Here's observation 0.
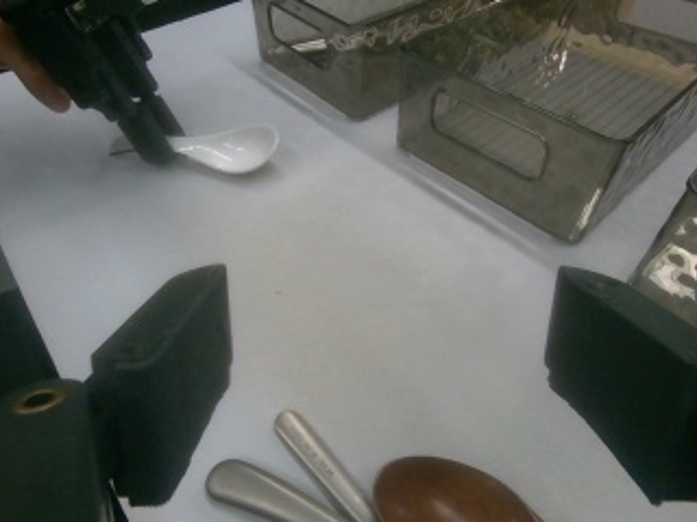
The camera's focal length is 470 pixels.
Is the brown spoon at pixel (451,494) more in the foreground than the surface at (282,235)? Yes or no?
yes
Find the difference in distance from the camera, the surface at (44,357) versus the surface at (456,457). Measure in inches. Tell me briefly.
2.3 inches, approximately.
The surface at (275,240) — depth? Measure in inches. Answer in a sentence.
I'd say 11.9 inches.
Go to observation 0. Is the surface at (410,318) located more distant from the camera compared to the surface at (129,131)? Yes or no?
no
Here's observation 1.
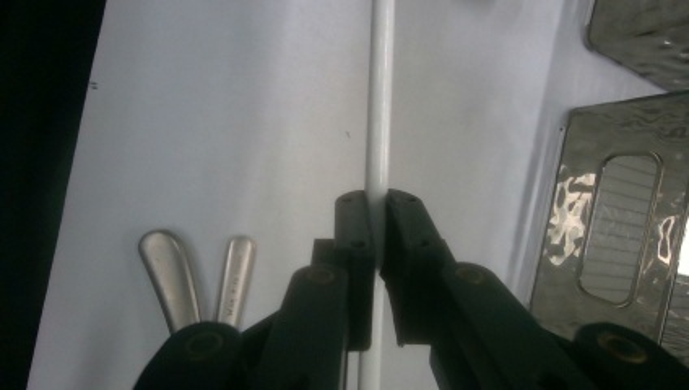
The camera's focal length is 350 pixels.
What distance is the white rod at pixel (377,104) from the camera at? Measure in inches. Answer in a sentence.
The white rod at pixel (377,104) sits about 3.6 inches away.
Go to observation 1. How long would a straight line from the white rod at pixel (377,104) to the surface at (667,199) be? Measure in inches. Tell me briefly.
Around 6.8 inches.
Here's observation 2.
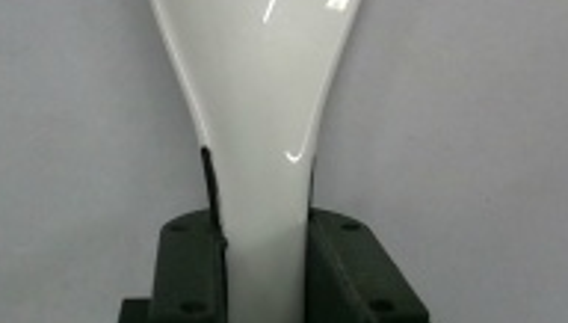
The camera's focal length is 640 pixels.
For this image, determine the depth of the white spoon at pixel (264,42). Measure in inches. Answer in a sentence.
I'd estimate 3.5 inches.
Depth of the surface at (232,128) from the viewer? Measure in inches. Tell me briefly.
Approximately 3.4 inches.
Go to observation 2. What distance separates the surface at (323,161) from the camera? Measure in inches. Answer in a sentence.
It's about 4.5 inches away.
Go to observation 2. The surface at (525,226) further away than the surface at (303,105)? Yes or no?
yes
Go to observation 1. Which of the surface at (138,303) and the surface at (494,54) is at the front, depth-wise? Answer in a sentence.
The surface at (138,303) is closer to the camera.
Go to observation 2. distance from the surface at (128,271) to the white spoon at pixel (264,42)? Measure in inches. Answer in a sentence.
The distance is about 1.8 inches.
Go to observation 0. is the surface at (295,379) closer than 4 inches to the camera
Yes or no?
no
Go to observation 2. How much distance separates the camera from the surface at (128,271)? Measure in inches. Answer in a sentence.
I'd estimate 4.2 inches.
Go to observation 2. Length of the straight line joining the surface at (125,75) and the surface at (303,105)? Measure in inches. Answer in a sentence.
It comes to 1.4 inches.
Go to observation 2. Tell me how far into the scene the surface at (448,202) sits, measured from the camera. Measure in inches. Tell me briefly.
4.6 inches or so.
